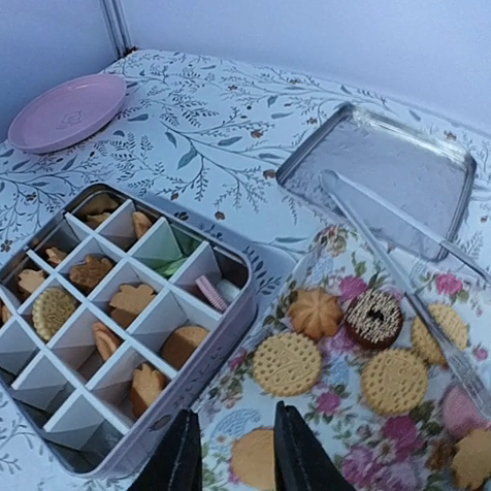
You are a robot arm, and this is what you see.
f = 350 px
Which way does the pink cookie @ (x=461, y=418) need to move relative to the camera to reach the grey metal tray @ (x=420, y=171), farther or closer? farther
Is the pink cookie located right of the jaws in this frame? Reply YES or NO. YES.
If the gripper moves to the left, does it get farther from the grey metal tray @ (x=420, y=171)? Reply YES or NO. YES.
Vertical direction only, in the image: which way is the grey metal tray @ (x=420, y=171) from the pink cookie, up or down? up
